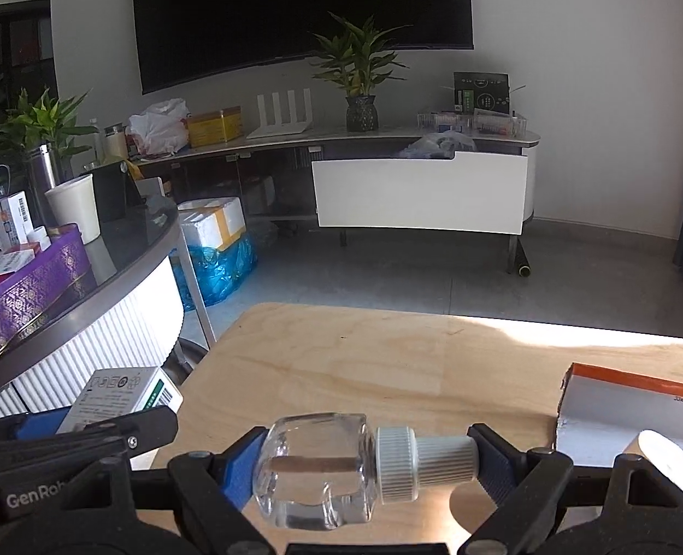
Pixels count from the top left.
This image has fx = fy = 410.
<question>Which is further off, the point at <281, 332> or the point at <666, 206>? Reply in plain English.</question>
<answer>I think the point at <666, 206>.</answer>
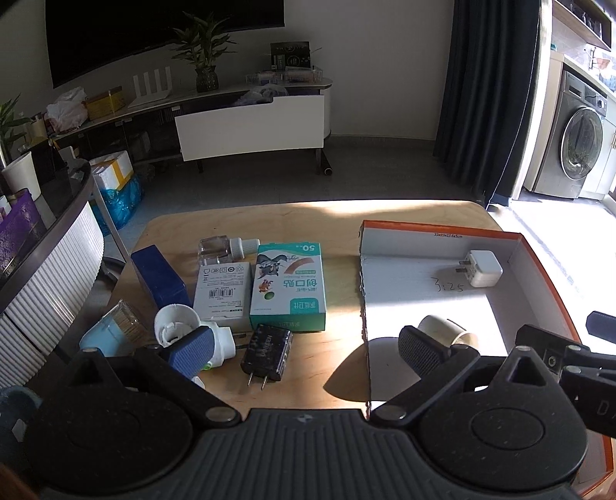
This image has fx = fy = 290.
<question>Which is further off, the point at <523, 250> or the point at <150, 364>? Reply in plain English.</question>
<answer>I think the point at <523, 250>.</answer>
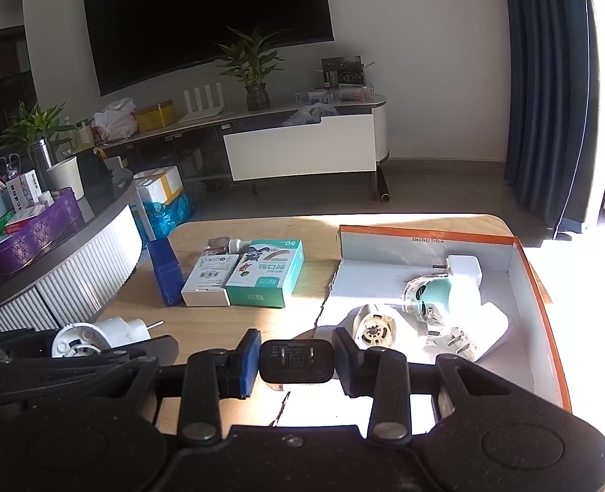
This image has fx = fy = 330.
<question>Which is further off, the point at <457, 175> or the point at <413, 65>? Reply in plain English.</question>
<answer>I think the point at <457, 175>.</answer>
